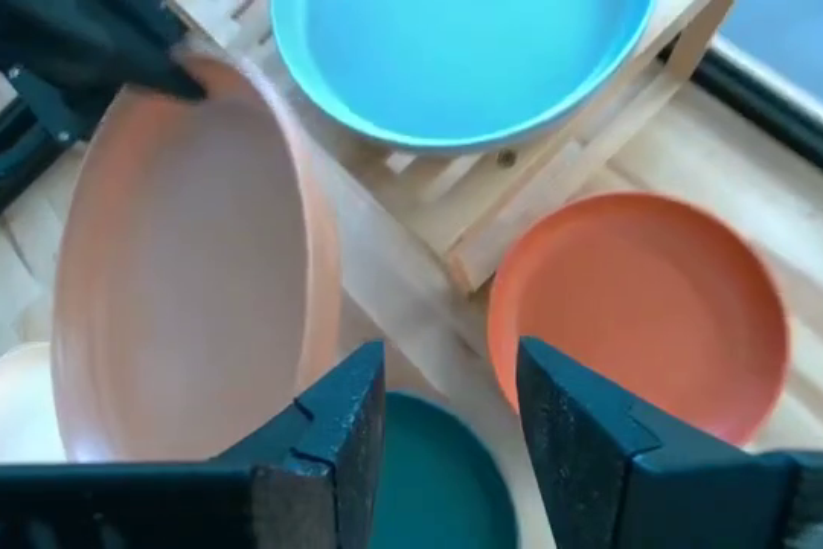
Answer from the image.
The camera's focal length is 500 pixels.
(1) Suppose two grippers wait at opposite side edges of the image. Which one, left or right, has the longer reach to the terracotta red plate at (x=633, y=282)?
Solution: left
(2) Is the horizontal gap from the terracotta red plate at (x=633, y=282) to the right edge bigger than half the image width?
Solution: no
